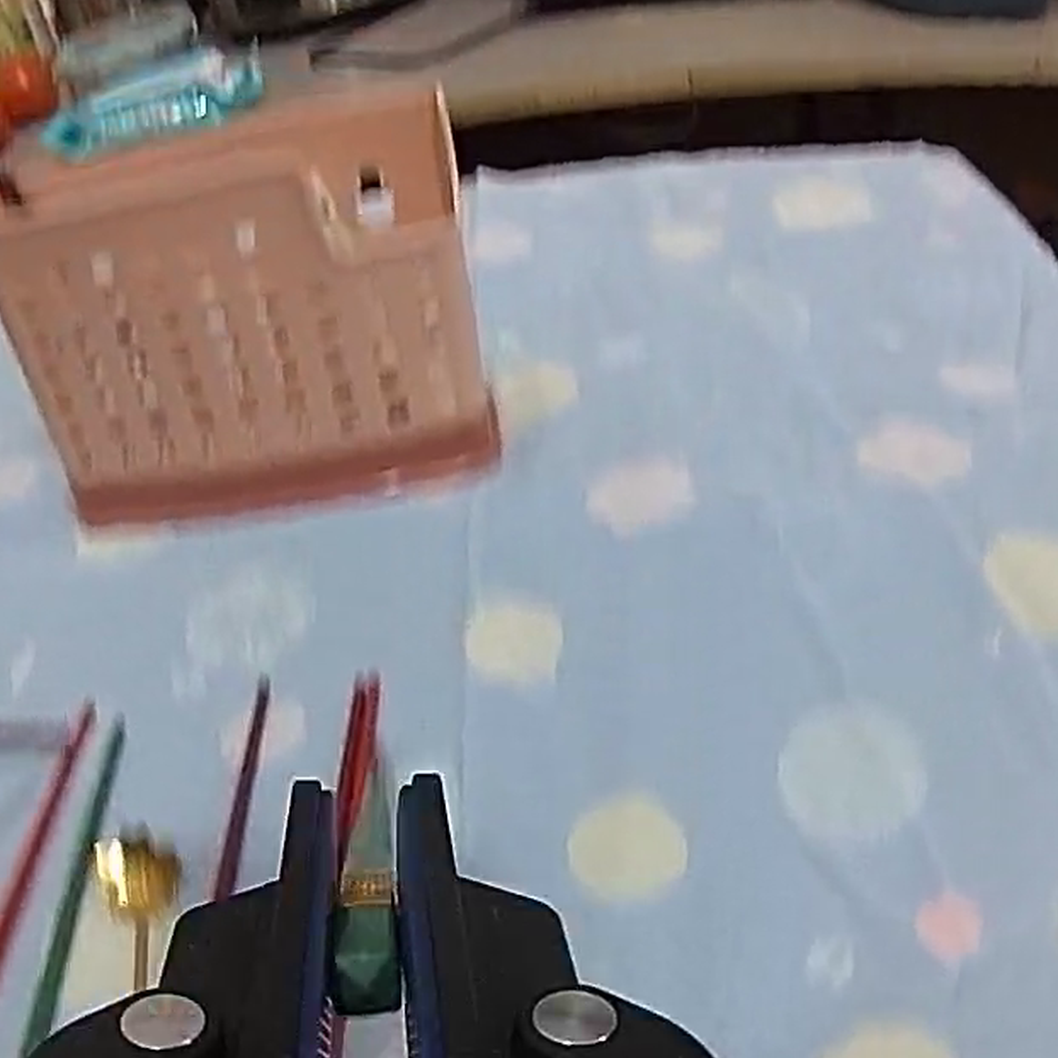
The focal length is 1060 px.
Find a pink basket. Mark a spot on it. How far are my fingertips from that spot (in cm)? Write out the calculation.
Where the fingertips would meet: at (380, 846), depth ≈ 12.9 cm
Pink basket: at (237, 313), depth ≈ 38.4 cm
Ahead = object depth − fingertip depth = 38.4 − 12.9 = 25.5 cm
Right of the fingertips ≈ -5.1 cm
Down from the fingertips ≈ -12.6 cm
Total distance = √(ahead² + right² + down²) = √(25.5² + (-5.1)² + (-12.6)²) = 28.9 cm
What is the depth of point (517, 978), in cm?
8.5
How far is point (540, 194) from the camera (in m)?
0.62
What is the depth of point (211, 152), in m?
0.40
